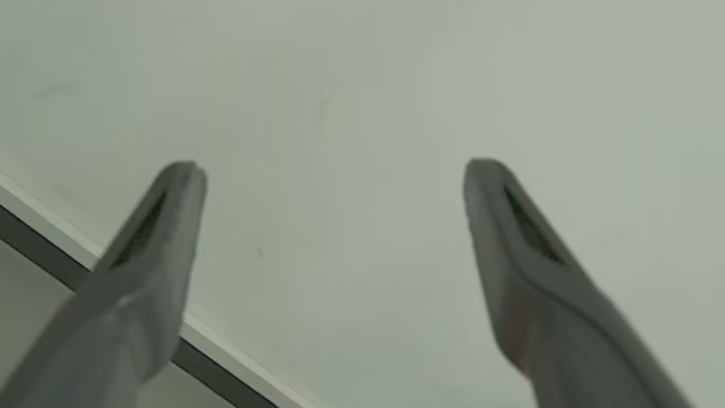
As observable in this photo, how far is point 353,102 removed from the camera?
589mm

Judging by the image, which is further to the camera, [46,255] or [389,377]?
[389,377]

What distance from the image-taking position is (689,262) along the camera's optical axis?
0.71 metres

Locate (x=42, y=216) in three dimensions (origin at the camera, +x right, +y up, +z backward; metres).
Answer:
(-0.331, -0.015, -0.648)

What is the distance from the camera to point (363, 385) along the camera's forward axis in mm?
805

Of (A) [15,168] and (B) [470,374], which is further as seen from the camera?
(B) [470,374]

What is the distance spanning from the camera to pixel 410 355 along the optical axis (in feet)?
2.55

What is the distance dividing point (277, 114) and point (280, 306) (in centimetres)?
23.9

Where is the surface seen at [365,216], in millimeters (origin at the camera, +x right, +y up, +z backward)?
(-1, -12, -664)

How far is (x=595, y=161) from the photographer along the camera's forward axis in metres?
0.63

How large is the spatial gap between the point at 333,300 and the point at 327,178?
0.16 metres

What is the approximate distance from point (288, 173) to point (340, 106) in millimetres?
90

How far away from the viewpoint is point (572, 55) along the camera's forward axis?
0.57m

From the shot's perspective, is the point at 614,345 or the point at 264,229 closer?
the point at 614,345

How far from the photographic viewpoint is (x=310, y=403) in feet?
2.69

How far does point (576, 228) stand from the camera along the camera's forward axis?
677mm

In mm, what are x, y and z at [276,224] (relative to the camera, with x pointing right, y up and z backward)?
(-91, -21, -666)

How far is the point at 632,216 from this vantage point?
26.47 inches

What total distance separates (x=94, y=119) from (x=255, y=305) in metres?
0.27

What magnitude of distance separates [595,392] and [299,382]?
76.4 centimetres

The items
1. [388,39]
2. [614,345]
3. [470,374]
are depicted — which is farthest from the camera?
[470,374]

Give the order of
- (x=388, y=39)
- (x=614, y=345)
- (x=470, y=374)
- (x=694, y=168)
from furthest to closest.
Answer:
(x=470, y=374) > (x=694, y=168) > (x=388, y=39) > (x=614, y=345)

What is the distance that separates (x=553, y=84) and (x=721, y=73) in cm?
15.0
